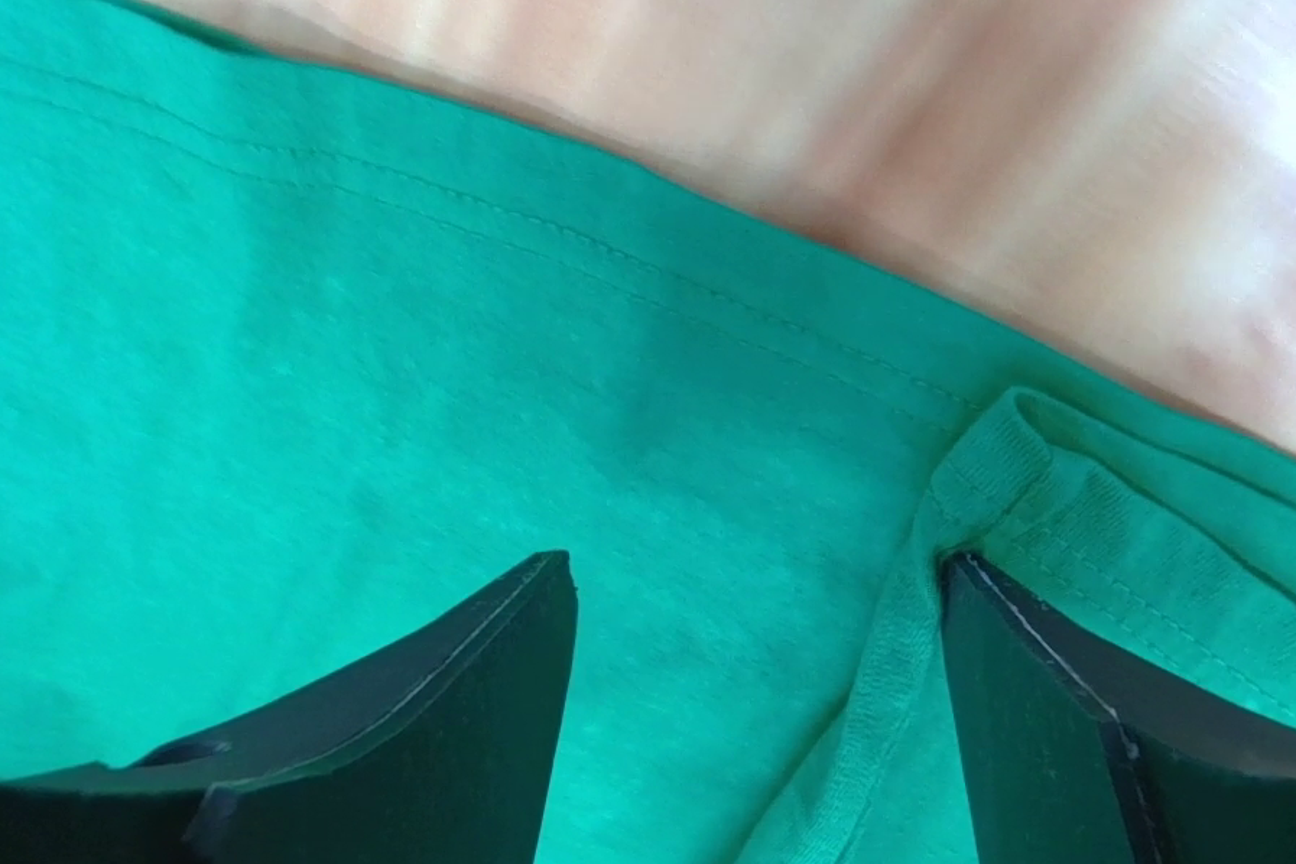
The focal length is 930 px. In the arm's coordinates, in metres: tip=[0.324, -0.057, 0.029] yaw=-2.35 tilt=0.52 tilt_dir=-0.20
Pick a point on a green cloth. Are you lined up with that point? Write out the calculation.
Green cloth: at (315, 346)
Spot straight below the gripper: (777, 534)
Offset right in the image: about -0.090 m
Offset up in the image: about 0.027 m
Image right, in the arm's axes = (cos(yaw), sin(yaw)) = (cos(-2.35), sin(-2.35)) = (-0.703, -0.711)
Image up, in the arm's axes = (-sin(yaw), cos(yaw)) = (0.711, -0.703)
Move = offset right * image right + offset up * image up = -0.090 * (-0.703, -0.711) + 0.027 * (0.711, -0.703) = (0.082, 0.045) m
New position = tip + move = (0.324, -0.057) + (0.082, 0.045) = (0.406, -0.012) m
Length of the move = sqrt(0.082^2 + 0.045^2) = 0.094 m
Lined up (within 0.02 m)? 0.094 >= 0.02, so no
